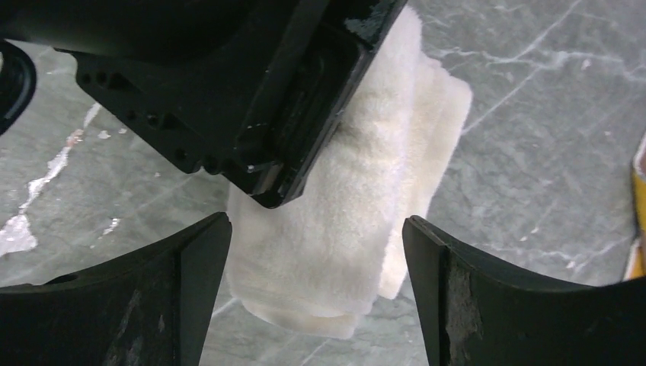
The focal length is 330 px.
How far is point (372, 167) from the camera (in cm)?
15.9
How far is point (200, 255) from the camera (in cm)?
11.5
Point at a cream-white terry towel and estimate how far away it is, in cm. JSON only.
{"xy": [315, 261], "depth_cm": 16.1}
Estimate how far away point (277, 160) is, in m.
0.09
